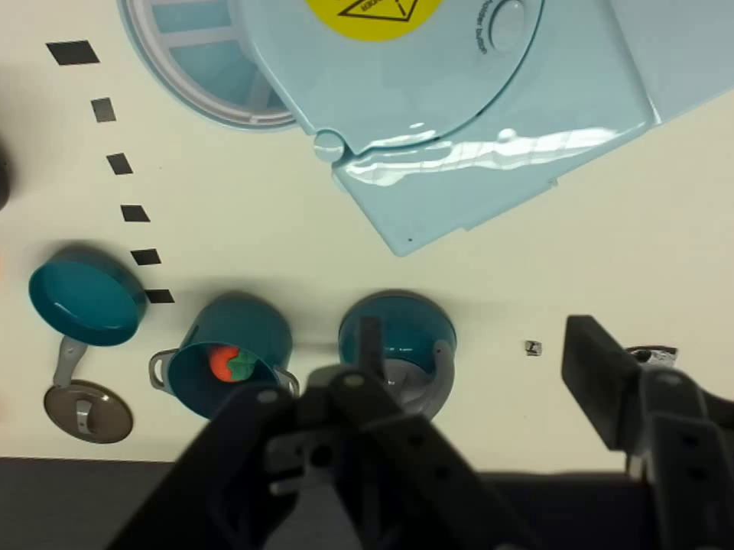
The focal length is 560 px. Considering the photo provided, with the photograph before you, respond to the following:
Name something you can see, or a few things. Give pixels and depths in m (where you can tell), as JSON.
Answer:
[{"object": "yellow sticker", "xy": [376, 20]}, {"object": "teal frying pan", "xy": [90, 301], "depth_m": 0.600}, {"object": "lid", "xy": [403, 81], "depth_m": 0.251}, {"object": "round button", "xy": [508, 25], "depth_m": 0.234}]

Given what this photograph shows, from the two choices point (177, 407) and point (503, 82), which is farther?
point (177, 407)

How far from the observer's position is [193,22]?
0.895 ft

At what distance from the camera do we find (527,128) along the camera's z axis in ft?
0.84

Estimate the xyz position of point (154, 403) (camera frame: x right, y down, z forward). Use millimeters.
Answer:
(-264, 160, 696)

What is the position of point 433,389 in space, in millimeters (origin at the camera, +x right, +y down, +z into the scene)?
(61, 107, 520)

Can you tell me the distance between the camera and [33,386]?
2.291 feet

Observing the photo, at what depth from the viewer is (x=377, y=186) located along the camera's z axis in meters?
0.28

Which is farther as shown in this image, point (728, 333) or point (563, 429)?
point (563, 429)

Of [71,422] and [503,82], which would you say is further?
[71,422]

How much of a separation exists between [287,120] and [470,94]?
90 millimetres

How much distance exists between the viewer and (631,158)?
470mm

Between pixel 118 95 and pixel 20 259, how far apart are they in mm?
231

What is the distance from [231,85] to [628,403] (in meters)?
0.24

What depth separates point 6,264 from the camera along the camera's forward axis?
59.0 centimetres

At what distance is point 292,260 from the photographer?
0.56 metres

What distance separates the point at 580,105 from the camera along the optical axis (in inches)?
9.79

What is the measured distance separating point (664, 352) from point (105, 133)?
587mm
